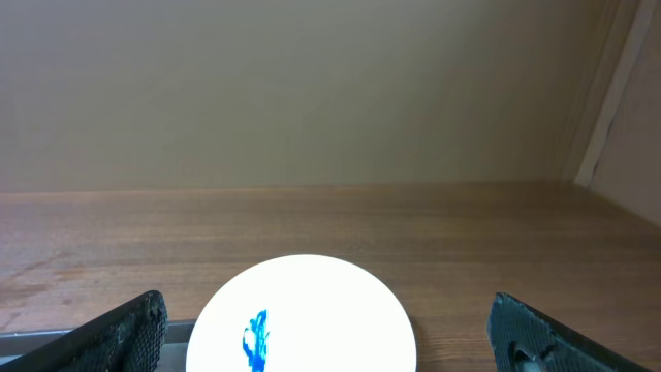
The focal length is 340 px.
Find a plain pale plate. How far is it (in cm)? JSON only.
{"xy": [338, 324], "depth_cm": 30.9}
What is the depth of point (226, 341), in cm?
28.2
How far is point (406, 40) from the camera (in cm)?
53.9
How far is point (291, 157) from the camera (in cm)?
61.3
